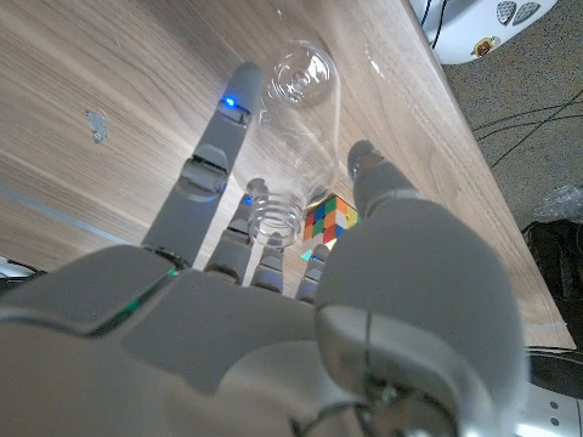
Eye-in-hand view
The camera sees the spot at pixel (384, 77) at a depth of 0.204 m.
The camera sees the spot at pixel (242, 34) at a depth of 0.199 m.
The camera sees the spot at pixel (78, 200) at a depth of 0.393 m.
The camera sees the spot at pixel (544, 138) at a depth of 1.021 m.
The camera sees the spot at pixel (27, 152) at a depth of 0.332 m.
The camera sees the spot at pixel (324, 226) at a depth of 0.288 m.
